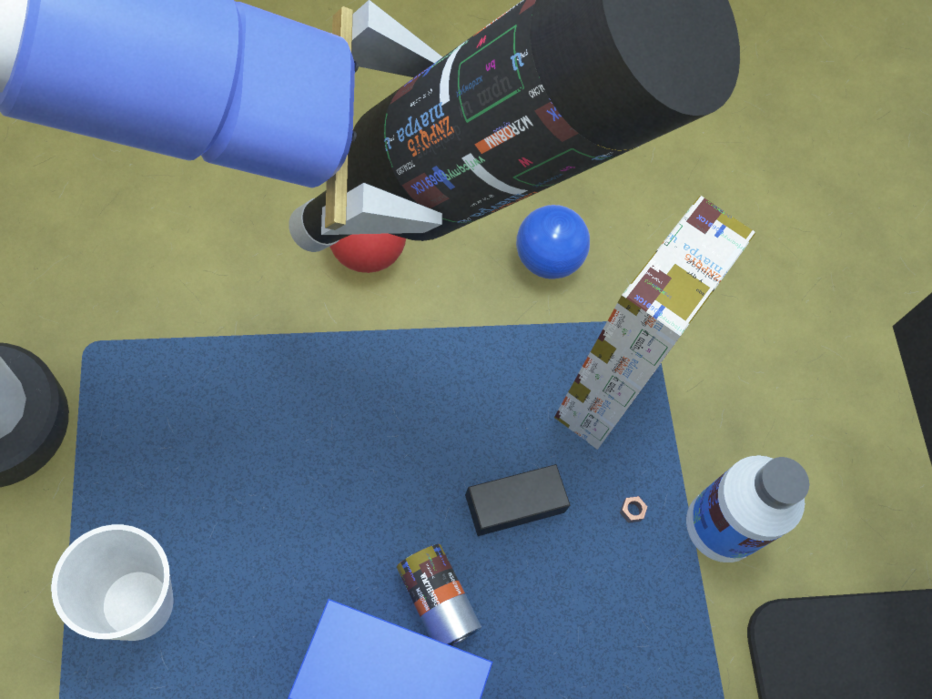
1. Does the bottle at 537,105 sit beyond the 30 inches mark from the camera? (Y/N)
N
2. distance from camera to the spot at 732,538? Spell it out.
twenty-six inches
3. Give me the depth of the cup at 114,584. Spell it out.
twenty-five inches
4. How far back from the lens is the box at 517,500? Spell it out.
twenty-seven inches
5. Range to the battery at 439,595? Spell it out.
twenty-five inches
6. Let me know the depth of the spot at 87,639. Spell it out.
twenty-five inches
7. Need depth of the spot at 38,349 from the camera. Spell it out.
twenty-eight inches
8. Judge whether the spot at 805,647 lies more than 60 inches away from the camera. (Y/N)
N
